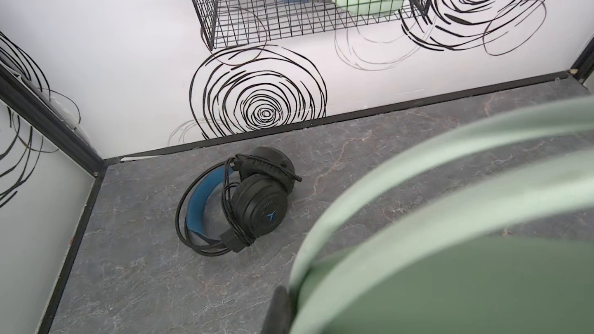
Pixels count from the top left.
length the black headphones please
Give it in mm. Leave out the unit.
255
